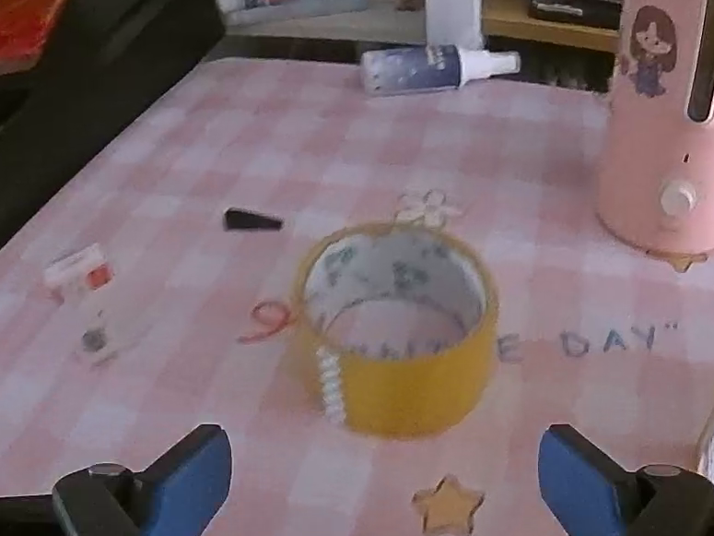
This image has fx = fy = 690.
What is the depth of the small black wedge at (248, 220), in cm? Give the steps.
Real span ≈ 3.5 cm
Opposite edges: (222, 220), (283, 220)
Span in pixels = 283 - 222 = 61 px
Distance from the camera = focal length · real span / span in pixels = 690 · 3.5 / 61 = 39.6 cm
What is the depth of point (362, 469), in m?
0.263
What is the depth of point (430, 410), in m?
0.265
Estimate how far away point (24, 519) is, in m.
0.081
